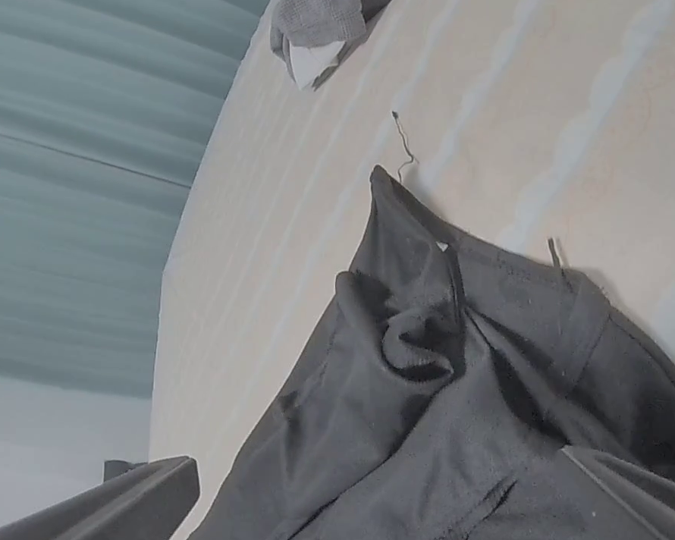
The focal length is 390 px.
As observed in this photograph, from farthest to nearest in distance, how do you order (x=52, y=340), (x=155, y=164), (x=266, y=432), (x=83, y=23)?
(x=52, y=340), (x=155, y=164), (x=83, y=23), (x=266, y=432)

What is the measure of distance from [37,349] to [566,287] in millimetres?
2729

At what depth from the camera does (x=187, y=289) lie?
89.4cm

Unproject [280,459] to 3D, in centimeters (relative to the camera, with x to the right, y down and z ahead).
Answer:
(-4.2, 13.6, 26.8)

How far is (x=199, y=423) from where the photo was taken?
570 mm

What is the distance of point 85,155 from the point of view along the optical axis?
1.499 m

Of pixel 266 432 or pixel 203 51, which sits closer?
pixel 266 432

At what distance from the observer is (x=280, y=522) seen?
0.257 meters

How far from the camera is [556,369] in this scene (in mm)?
120

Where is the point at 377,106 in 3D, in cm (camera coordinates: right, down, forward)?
(3.1, -12.9, 29.6)

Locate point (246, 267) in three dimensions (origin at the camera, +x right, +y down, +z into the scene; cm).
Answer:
(-11.8, -0.3, 50.4)

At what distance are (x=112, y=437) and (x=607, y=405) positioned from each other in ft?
9.209

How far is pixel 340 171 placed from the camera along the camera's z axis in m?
0.324

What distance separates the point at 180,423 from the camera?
70.0 centimetres

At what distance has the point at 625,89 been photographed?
0.123m

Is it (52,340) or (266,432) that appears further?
(52,340)

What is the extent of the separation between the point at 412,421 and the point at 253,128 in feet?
2.083

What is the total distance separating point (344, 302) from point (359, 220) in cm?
8.6

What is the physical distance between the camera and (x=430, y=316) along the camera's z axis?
0.169 m

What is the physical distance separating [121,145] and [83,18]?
53.7cm

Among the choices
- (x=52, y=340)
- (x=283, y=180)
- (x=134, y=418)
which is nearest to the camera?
(x=283, y=180)

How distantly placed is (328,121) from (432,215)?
210 mm

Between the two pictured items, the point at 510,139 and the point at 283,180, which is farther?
the point at 283,180
